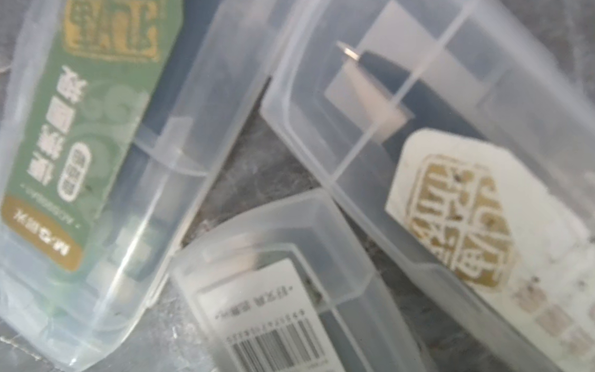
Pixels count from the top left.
Camera distance of the spot at pixel (358, 196)? [cm] A rough figure will do.
9 centimeters.
Where along the depth axis is the spot at pixel (515, 78), counting from the camera? [cm] A rough figure will do.
7 centimeters.
Let me know the depth of the spot at pixel (42, 140). [cm] A rough figure will do.
9 centimeters.
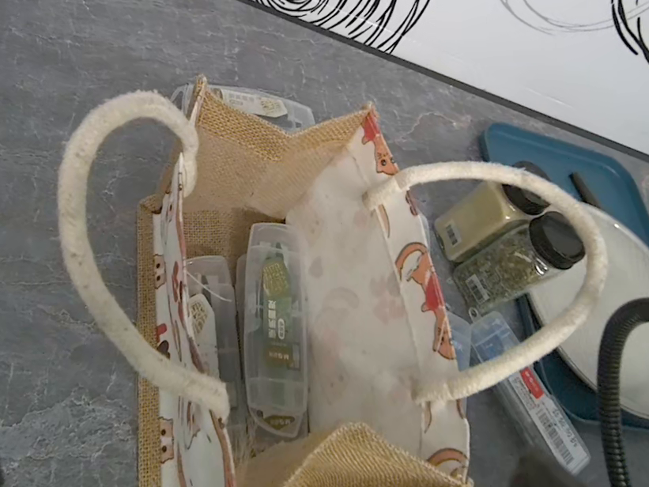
Camera distance of the spot at pixel (148, 360)? [cm] A rough figure will do.
19 centimeters.
Where along the depth axis is the spot at pixel (464, 306), counting from the camera? [cm] A rough figure will do.
52 centimeters.
Let me know the depth of the spot at pixel (15, 319). [cm] A rough figure will do.
34 centimeters.
